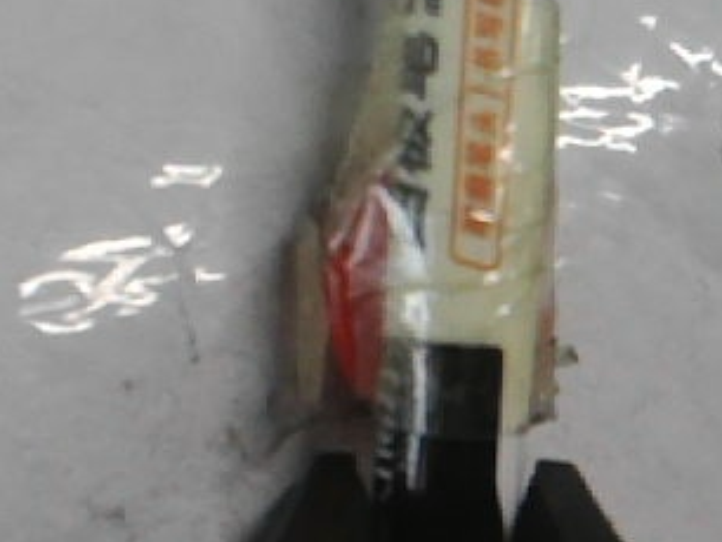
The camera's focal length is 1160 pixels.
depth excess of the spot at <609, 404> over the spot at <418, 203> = 0.047 m
